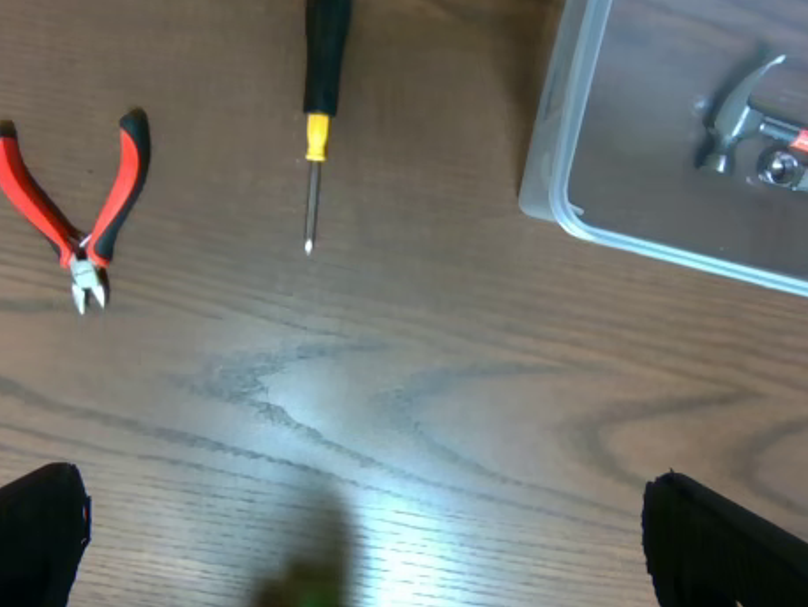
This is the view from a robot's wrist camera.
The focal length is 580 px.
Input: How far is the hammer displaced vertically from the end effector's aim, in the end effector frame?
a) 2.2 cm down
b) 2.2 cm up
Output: b
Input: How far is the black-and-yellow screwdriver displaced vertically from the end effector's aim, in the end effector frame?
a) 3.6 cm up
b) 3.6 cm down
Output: a
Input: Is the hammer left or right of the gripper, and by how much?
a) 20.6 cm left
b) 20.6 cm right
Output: b
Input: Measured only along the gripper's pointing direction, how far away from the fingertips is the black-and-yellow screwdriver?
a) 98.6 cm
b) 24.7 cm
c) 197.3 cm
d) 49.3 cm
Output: b
